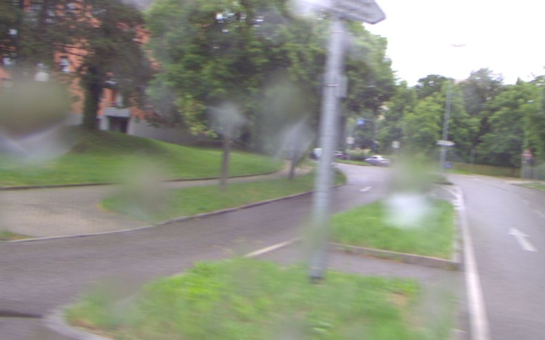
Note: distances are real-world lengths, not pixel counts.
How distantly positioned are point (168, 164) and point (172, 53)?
1253cm

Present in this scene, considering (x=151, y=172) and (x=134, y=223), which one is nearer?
(x=134, y=223)

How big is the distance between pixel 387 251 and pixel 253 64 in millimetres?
11455

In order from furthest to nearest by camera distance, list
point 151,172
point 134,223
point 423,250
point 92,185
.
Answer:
point 151,172, point 92,185, point 134,223, point 423,250

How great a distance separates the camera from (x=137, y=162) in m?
29.9

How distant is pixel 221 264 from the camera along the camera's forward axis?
26.2ft

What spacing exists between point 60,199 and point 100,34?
15.2 m

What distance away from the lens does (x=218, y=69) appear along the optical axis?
18.9 metres

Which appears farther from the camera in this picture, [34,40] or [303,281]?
[34,40]

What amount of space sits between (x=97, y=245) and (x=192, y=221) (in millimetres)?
4900

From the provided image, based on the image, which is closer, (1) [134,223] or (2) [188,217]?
(1) [134,223]

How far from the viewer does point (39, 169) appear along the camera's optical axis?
21650mm

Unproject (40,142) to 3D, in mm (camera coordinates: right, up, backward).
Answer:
(-11582, 1287, -30418)

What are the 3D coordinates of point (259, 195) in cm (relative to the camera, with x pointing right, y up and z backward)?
(-44, -90, -2122)

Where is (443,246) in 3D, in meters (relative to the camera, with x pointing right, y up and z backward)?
(3.36, -1.44, -11.05)

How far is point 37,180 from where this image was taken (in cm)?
1826

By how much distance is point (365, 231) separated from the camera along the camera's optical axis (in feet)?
38.1

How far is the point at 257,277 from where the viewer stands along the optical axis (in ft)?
22.0

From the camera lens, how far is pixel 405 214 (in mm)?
15602

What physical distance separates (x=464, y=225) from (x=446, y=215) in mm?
1149

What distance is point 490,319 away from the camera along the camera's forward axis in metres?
6.63

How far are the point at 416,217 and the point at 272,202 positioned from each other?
7097mm

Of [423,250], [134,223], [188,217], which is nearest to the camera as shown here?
[423,250]
